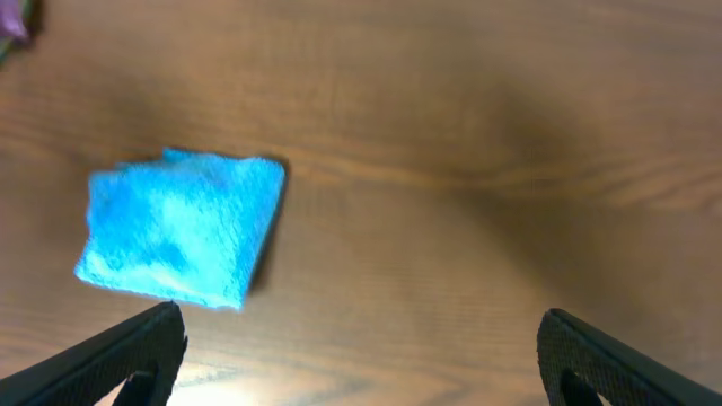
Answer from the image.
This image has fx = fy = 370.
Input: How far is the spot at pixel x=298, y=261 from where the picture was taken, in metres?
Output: Maybe 0.340 m.
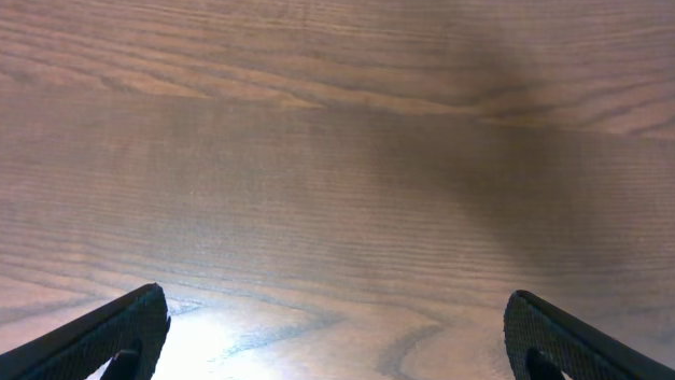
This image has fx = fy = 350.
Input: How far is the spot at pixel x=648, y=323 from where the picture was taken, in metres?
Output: Maybe 0.290 m.
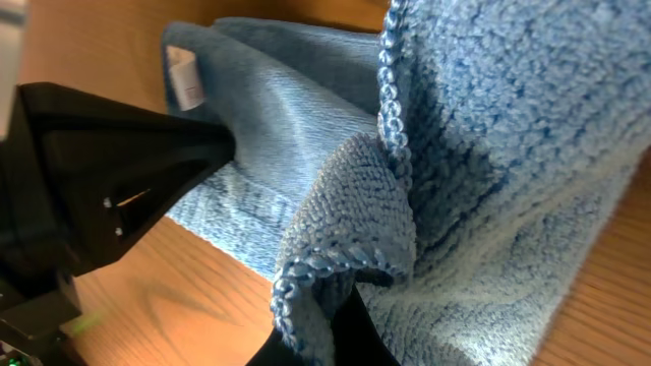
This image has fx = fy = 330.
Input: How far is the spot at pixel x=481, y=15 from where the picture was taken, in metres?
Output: Maybe 0.098 m.
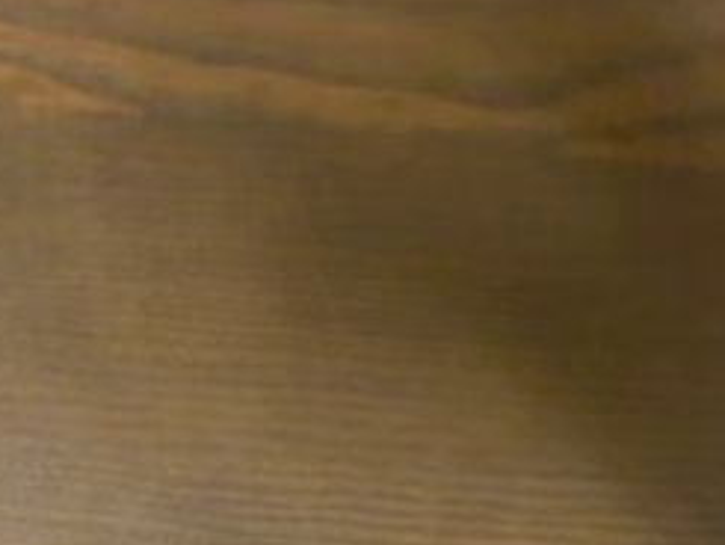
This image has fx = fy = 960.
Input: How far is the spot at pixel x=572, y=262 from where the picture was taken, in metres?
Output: Maybe 0.335 m.
